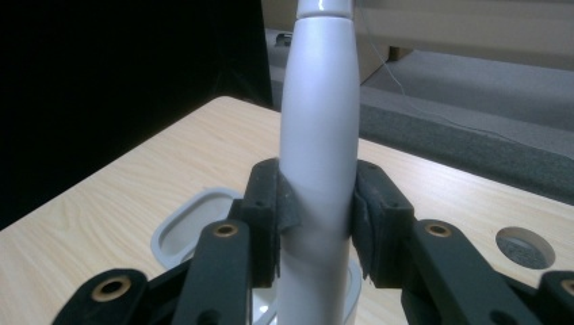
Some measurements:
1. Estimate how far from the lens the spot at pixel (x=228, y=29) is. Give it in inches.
43.5 in
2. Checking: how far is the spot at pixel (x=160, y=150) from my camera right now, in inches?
19.3 in
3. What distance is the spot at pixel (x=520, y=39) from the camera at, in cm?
110.1 cm
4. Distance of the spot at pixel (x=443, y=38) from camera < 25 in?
no
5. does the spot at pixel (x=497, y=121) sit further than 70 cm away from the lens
yes
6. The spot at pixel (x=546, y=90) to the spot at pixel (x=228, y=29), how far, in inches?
62.0 in
